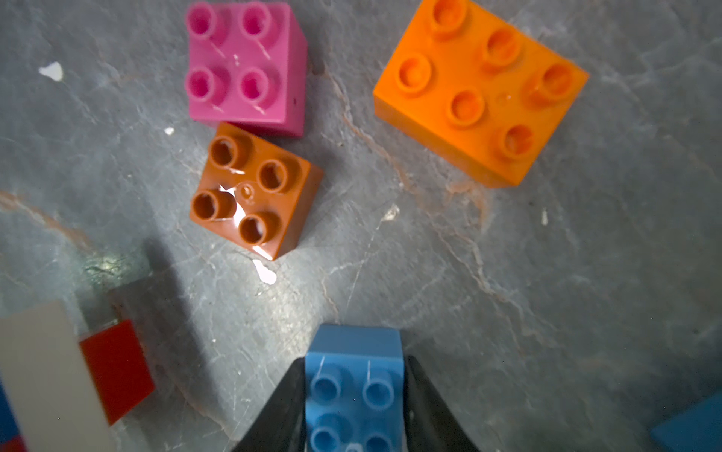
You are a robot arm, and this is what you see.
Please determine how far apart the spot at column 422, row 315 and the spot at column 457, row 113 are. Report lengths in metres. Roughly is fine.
0.07 metres

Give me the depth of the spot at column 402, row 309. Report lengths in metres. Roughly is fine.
0.10 metres

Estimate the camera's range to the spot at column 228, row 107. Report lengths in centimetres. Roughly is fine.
8 centimetres

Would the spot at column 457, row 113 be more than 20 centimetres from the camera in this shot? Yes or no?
no

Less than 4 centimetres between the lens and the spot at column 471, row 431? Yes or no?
no

